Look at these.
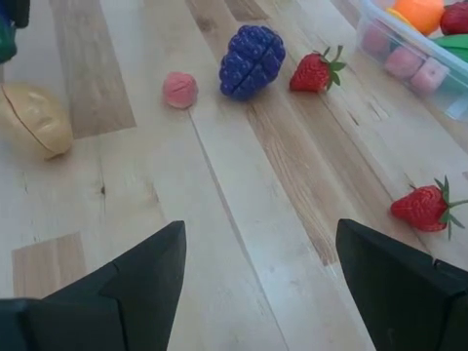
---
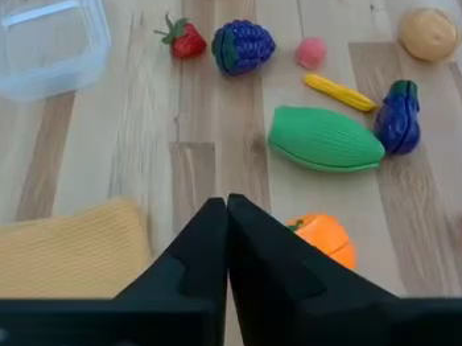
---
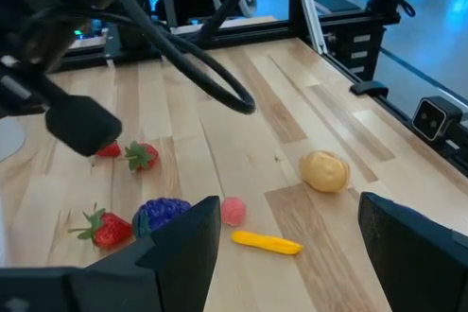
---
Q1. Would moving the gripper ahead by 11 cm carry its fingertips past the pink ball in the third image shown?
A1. No

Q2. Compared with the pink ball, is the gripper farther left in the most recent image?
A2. No

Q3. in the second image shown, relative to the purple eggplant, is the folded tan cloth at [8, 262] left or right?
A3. Left

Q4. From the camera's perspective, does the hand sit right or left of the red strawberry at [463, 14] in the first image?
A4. Left

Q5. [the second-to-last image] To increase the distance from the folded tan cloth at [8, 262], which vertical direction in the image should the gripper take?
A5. Up

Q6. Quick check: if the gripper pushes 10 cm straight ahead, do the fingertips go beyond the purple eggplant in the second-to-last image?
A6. No

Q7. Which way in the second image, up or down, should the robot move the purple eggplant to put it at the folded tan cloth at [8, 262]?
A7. Down

